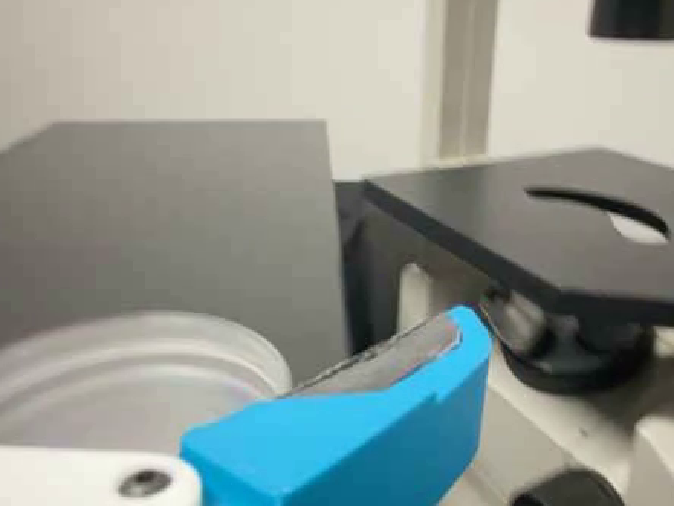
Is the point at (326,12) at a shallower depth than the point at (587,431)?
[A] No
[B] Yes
A
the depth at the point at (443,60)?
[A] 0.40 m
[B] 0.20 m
A
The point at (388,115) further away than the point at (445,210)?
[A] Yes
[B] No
A
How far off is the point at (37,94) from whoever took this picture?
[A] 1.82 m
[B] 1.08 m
B
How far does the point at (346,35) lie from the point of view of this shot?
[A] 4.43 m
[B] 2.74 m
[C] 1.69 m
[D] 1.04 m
D
